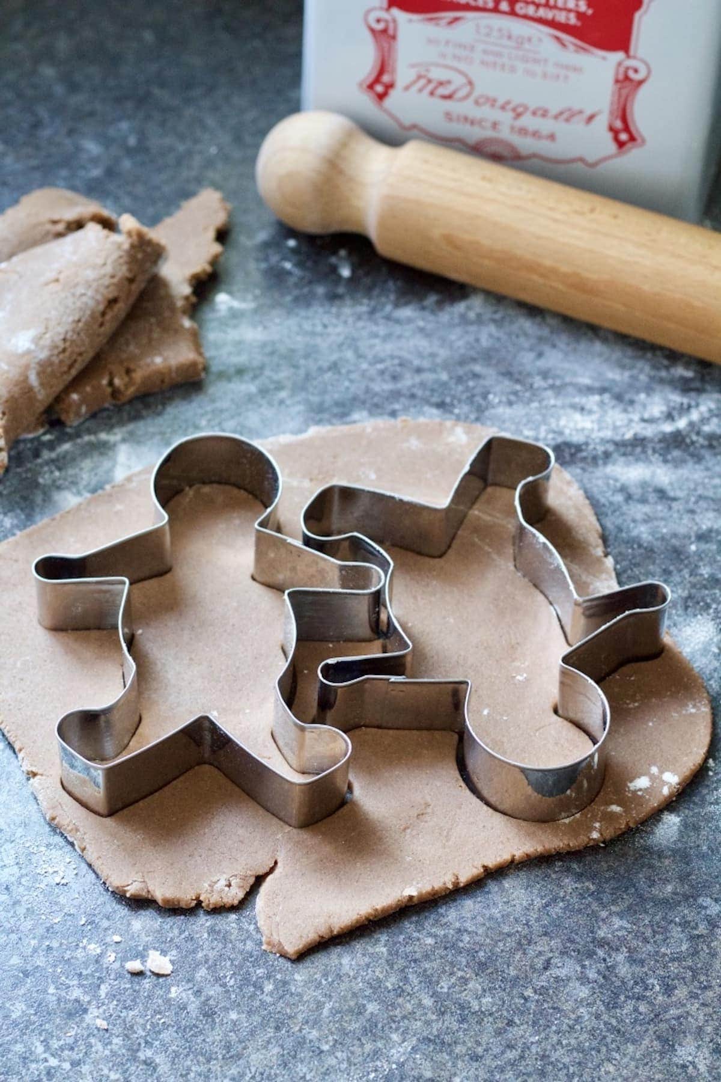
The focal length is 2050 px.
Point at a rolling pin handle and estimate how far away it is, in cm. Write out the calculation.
Location: (321, 173)
Endpoints: (261, 147), (374, 198)
Size in the image = √((374 − 261)² + (198 − 147)²) = 124 px
Real size ≈ 4.6 cm
Distance from the camera = focal length × real size ÷ size in the image = 2050 × 4.6 ÷ 124 = 76.0 cm
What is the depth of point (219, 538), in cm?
67.8
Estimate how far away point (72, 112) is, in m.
0.85
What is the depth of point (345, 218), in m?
0.77
